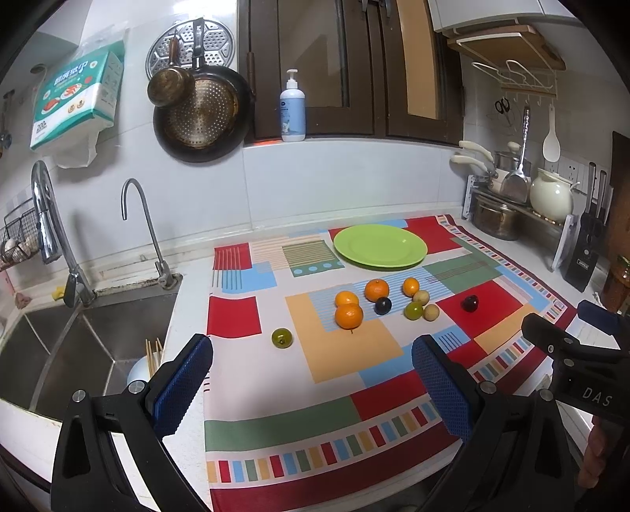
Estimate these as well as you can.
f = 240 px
the point at (366,165) distance from viewpoint: 57.5 centimetres
the point at (495,336) camera range: 28.7 centimetres
the point at (255,222) farther than the point at (245,270) by: 8.2 centimetres
depth offset the point at (295,357) relative to the point at (408,413): 8.3 centimetres
distance from camera to the point at (495,291): 38.3 centimetres
